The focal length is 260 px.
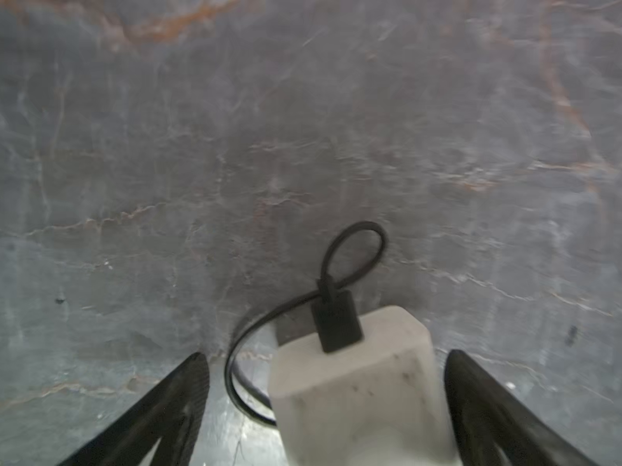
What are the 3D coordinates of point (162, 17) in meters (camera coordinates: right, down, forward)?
(-0.052, -0.072, 0.093)

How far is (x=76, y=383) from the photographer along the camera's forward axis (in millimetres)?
105

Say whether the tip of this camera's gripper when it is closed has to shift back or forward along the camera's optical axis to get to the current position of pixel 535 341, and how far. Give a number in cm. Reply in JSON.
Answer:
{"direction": "forward", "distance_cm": 2.3}

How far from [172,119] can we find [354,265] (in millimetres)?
86

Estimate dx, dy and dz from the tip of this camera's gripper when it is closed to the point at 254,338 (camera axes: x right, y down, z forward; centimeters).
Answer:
(-2.8, -0.7, 1.2)

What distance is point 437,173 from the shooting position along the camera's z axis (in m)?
0.11

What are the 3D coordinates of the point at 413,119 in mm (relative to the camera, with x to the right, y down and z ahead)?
(43, -44, 103)

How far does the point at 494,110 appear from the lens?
0.10m

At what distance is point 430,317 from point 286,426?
0.07 m

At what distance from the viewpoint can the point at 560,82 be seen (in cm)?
10.6

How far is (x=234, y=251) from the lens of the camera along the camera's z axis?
104 millimetres

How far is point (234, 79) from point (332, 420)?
11.4 cm

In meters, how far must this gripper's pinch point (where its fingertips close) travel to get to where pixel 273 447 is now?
0.05

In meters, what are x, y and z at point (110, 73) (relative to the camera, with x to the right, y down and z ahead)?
(-0.070, -0.052, 0.094)

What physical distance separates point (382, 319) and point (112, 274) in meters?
0.10

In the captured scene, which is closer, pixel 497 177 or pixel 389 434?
pixel 389 434

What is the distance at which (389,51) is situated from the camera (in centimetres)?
9.9

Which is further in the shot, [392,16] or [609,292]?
[609,292]

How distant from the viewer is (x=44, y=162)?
0.10 m

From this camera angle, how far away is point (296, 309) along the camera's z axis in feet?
0.35

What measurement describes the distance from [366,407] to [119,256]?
9.9 centimetres

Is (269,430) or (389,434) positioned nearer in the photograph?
(389,434)

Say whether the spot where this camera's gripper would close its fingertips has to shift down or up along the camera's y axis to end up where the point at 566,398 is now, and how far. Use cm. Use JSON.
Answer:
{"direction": "down", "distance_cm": 3.0}

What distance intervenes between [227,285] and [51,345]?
2.53 inches

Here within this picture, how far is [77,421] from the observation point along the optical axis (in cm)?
10.7
